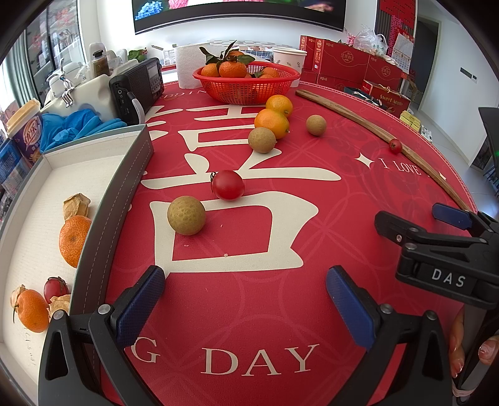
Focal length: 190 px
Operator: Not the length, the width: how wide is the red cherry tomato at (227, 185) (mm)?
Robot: 23
